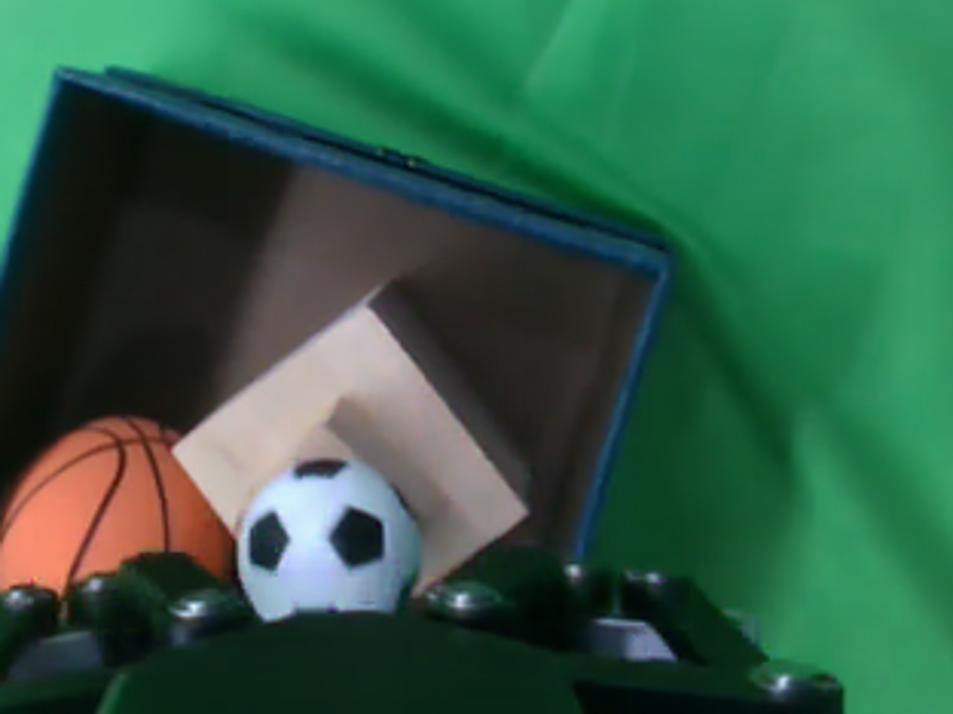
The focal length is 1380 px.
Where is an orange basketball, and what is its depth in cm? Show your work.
Pixel: (102, 504)
Endpoints: (5, 510), (200, 496)
Apparent size = sqrt((200 - 5)^2 + (510 - 496)^2) = 196 px
Actual size: about 4.7 cm
Distance = focal length * actual size / apparent size = 1380 * 4.7 / 196 = 33.1 cm
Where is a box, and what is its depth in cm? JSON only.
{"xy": [212, 227], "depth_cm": 38.2}
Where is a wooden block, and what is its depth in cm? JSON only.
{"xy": [368, 398], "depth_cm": 31.5}
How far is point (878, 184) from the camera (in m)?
0.367
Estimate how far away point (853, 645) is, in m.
0.367
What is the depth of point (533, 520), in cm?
37.2
